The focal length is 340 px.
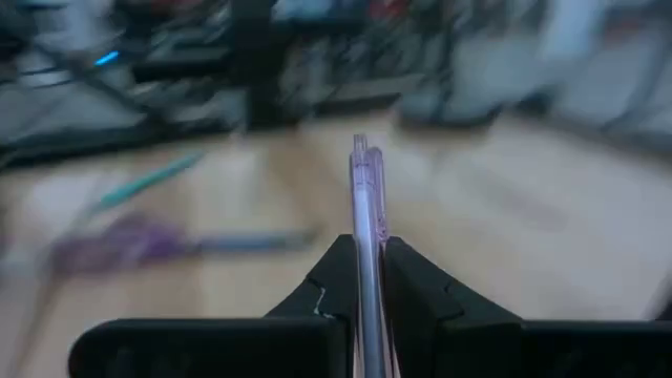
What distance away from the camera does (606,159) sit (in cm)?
40.7

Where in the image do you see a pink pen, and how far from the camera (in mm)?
(364,211), 116 mm

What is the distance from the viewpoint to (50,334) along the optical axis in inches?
8.11

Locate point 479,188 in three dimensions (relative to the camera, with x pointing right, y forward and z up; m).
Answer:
(0.147, 0.352, 0.002)

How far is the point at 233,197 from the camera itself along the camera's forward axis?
0.349 meters

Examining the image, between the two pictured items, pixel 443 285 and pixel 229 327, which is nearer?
pixel 229 327

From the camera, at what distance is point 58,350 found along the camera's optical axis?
0.196 meters

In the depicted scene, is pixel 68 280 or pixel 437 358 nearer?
pixel 437 358

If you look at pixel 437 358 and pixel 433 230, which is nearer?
pixel 437 358

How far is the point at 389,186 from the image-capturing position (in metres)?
0.363

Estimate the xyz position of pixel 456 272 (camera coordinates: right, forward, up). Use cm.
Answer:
(8.5, 24.5, -5.9)

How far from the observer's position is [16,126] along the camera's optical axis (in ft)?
1.623

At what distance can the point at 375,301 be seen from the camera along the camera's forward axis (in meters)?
0.092

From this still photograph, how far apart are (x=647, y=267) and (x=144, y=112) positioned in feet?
1.842

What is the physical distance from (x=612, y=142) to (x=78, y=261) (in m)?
0.590

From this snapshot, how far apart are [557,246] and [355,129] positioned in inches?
13.11

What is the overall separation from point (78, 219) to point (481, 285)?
14.06 inches

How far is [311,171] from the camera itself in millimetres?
400
